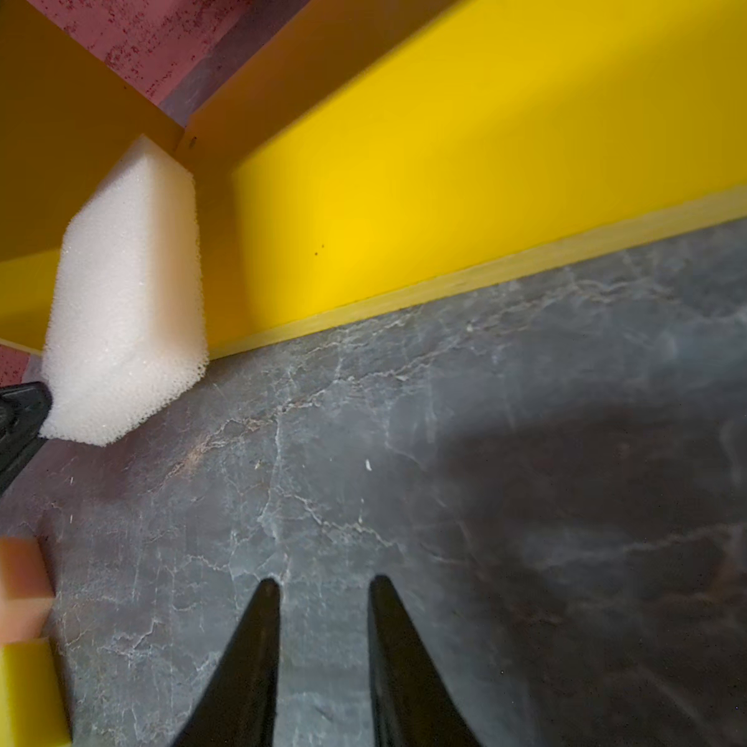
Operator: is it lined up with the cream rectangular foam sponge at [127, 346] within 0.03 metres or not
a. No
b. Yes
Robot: a. No
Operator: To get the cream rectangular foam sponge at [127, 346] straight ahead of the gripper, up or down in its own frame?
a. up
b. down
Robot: a. up
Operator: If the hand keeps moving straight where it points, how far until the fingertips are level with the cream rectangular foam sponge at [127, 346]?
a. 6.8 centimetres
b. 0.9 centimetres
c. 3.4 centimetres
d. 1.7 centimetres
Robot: a. 6.8 centimetres
